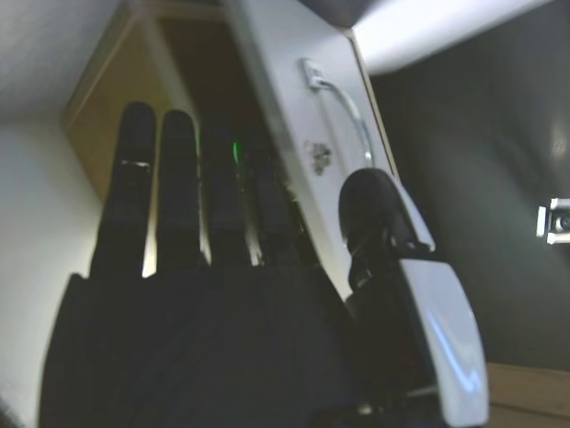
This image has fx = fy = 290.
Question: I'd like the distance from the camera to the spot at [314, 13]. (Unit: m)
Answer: Somewhere near 0.277 m.

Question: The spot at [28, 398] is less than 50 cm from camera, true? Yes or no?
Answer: Yes.

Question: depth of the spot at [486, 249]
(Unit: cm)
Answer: 87.7 cm.

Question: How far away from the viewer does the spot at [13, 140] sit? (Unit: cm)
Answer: Depth: 26.6 cm.

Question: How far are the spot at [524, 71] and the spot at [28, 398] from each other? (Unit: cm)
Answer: Best guess: 105.1 cm.

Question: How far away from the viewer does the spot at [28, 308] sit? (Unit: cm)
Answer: 24.3 cm, roughly.

